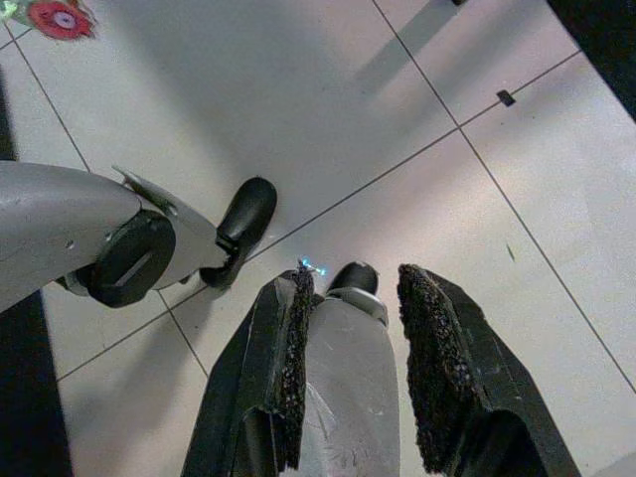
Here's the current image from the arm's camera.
Range to the spot at pixel 475,101? Tell me briefly.
=> Maybe 67.4 centimeters.
Which one's nearer, the spot at pixel 453,221 or the spot at pixel 299,382? Tell me briefly.
=> Should be the spot at pixel 299,382.
Tell me the distance from the camera to the spot at pixel 204,315. Tell me briefly.
=> Maybe 71.0 centimeters.
At what distance from the camera does the spot at pixel 343,143 appear? Tell me briefly.
=> It's 69.1 centimeters away.
Are the camera and the spot at pixel 397,45 less than 39 centimeters apart? (yes/no)
=> no
How far into the scene is the spot at pixel 237,201, counting from the camera? Tell me briefly.
=> 68.7 centimeters from the camera.
